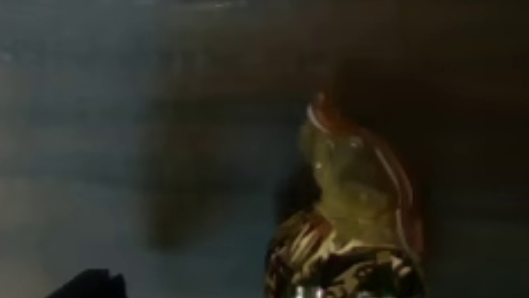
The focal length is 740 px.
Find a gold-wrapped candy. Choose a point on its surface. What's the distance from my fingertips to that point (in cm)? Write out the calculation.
Where the fingertips would meet: at (359, 277), depth ≈ 9.9 cm
Gold-wrapped candy: at (348, 276), depth ≈ 9.1 cm
Ahead = object depth − fingertip depth = 9.1 − 9.9 = -0.8 cm
Right of the fingertips ≈ -0.1 cm
Down from the fingertips ≈ -0.3 cm
Total distance = √(ahead² + right² + down²) = √((-0.8)² + (-0.1)² + (-0.3)²) = 0.9 cm
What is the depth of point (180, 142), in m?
0.099
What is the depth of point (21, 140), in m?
0.099
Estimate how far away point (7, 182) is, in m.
0.102
